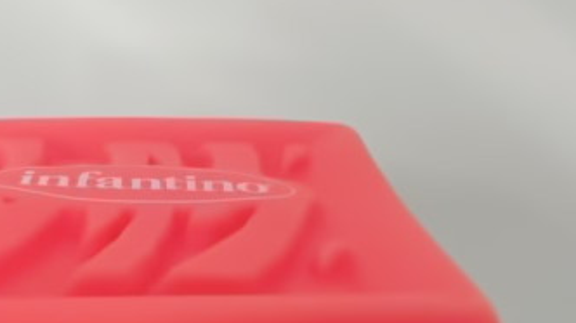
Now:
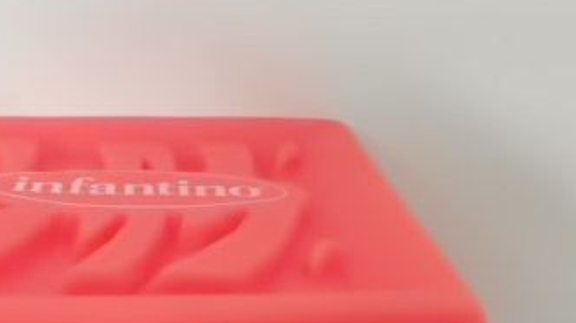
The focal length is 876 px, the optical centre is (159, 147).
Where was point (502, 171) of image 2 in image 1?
[352, 49]
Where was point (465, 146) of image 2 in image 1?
[331, 34]
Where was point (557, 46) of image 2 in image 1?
out of view
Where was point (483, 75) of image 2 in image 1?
out of view
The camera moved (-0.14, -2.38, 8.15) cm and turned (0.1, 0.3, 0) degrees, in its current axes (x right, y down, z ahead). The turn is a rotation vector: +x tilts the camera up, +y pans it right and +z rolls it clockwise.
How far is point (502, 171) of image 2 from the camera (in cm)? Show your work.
Match in image 1: (352, 49)
Lens distortion: small
Without the rotation = (352, 49) rotated by (-0.1, -0.3, 0) degrees = (347, 51)
Disparity in x = 347 - 502 = -155 px
Pixels from centre = 347 - 159 = 188 px
Depth = (focal length * move right - pixels from centre * move ahead) / disparity = (876 * (-0.14) - 188 * 8.15) / (-155) = (-122.64 - 1532.2) / (-155) = -1654.84 / (-155) = 10.7 cm
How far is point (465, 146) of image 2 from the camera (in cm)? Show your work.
Match in image 1: (331, 34)
Lens distortion: small
Without the rotation = (331, 34) rotated by (-0.1, -0.3, 0) degrees = (326, 36)
Disparity in x = 326 - 465 = -139 px
Pixels from centre = 326 - 159 = 167 px
Depth = (focal length * move right - pixels from centre * move ahead) / disparity = (876 * (-0.14) - 167 * 8.15) / (-139) = (-122.64 - 1361.05) / (-139) = -1483.69 / (-139) = 10.7 cm
